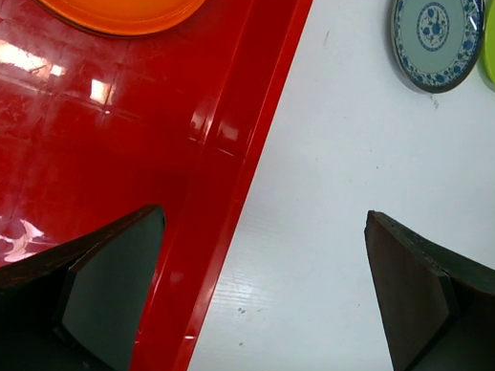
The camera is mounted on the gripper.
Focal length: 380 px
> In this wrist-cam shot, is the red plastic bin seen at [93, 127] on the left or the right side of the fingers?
left
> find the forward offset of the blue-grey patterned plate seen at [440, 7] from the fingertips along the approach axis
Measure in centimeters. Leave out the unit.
34.3
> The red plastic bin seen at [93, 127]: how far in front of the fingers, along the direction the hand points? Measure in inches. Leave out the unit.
5.1
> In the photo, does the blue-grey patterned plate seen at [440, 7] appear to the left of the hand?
No.
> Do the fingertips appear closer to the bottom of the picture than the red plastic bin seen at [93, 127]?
Yes.
